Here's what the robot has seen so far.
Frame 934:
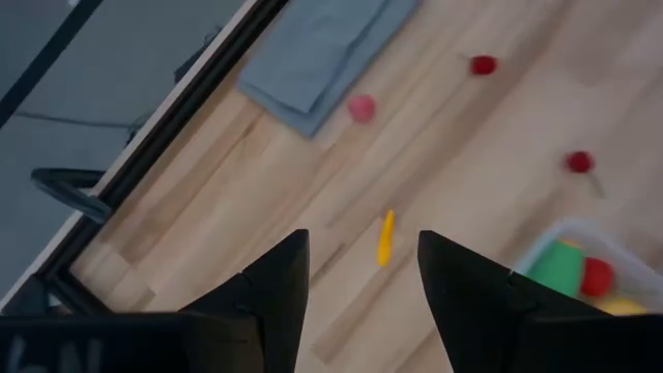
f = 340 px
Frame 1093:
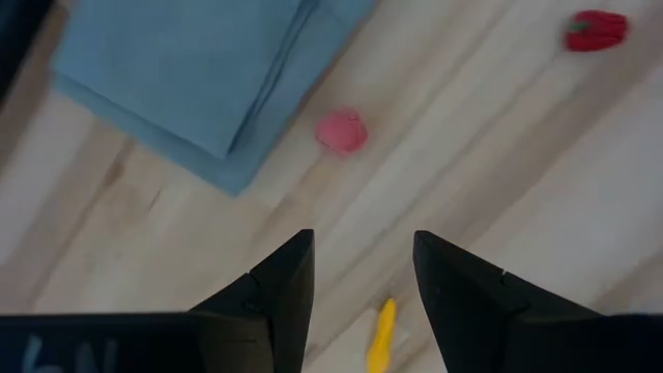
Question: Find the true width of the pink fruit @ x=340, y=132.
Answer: 26 mm.

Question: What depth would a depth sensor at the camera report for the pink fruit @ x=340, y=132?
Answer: 183 mm.

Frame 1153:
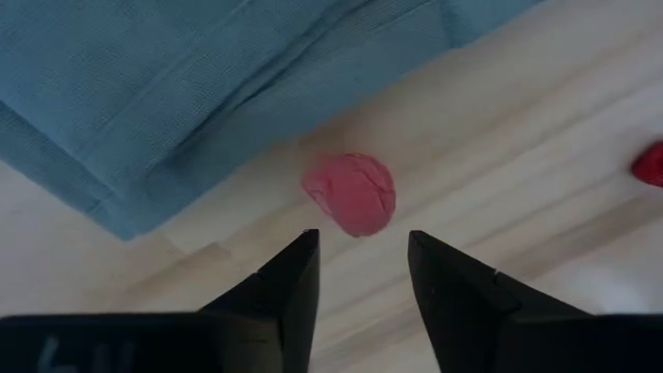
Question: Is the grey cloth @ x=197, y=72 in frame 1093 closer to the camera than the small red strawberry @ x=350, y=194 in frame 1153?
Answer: No.

